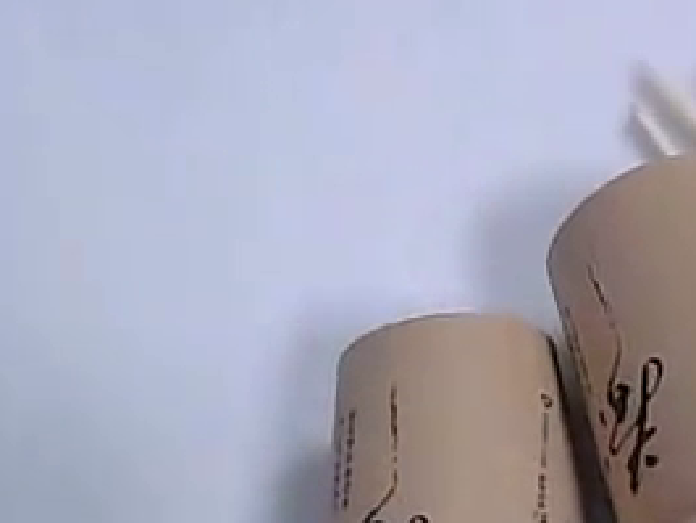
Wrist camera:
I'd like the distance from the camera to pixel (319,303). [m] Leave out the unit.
0.324
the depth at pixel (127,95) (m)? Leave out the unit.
0.366
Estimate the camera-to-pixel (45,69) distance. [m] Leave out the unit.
0.379
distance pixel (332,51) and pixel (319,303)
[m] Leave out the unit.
0.076
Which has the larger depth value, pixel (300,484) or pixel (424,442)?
pixel (300,484)
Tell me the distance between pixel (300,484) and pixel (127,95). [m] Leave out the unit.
0.135
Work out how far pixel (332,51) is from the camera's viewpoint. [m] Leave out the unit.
0.350
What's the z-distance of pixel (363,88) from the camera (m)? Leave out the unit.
0.342
